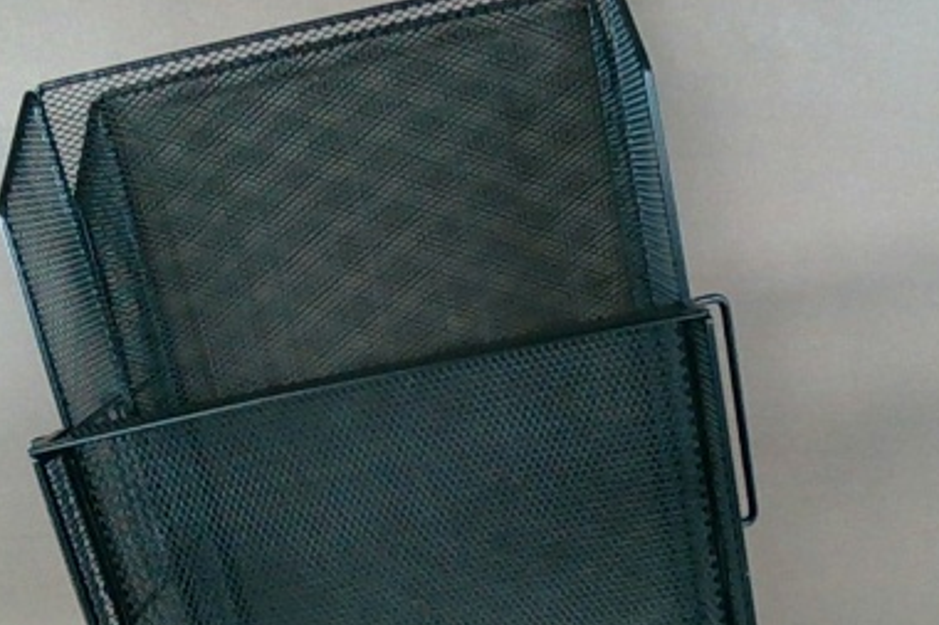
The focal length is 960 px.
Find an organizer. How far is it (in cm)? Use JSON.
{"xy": [475, 505], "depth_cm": 49.8}
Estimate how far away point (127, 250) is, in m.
0.464
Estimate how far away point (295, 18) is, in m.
0.455
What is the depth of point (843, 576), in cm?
50.8
